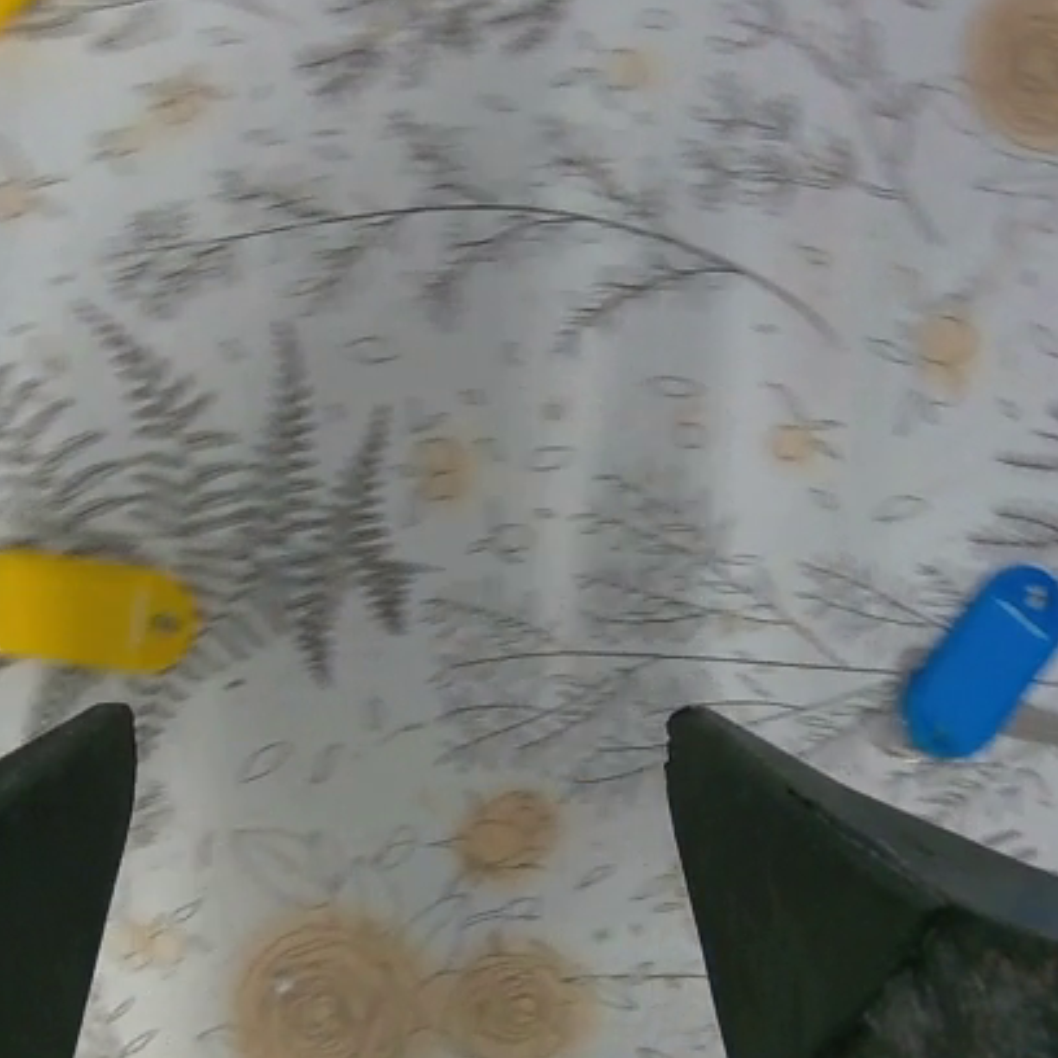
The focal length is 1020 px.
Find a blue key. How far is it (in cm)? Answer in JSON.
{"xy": [984, 662], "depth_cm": 22.2}
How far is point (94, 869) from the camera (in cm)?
13.1
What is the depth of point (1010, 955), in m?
0.066
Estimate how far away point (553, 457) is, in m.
0.221
